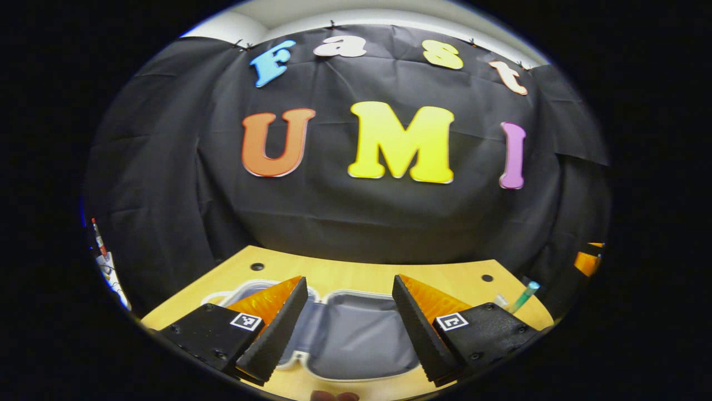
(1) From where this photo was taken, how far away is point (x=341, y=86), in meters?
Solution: Around 0.502 m.
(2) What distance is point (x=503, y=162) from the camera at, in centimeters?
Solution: Around 48.6 cm.
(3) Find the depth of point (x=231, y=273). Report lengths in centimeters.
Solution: Around 45.7 cm.
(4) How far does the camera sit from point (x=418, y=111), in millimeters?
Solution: Around 494 mm.
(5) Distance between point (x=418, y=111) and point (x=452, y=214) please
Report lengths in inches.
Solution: Around 16.4 in.
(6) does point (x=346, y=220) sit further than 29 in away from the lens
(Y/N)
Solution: N.
